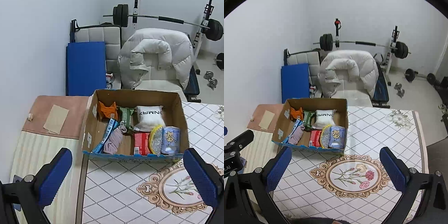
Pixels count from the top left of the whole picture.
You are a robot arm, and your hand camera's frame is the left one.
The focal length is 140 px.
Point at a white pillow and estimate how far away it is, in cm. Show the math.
Position in the image: (149, 116)
Edges: (149, 106), (149, 131)
Size in pixels = 131 - 106 = 25 px
True size ≈ 9.9 cm
Depth = focal length × true size / size in pixels = 140 × 9.9 / 25 = 55.4 cm
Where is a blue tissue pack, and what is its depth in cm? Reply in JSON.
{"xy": [169, 139], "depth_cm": 47.4}
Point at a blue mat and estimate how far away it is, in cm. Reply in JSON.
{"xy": [85, 68], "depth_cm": 96.6}
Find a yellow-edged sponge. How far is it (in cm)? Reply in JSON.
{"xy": [154, 140], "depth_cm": 47.2}
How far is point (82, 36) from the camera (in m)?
0.96
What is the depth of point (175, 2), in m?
1.48
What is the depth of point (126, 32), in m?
1.77
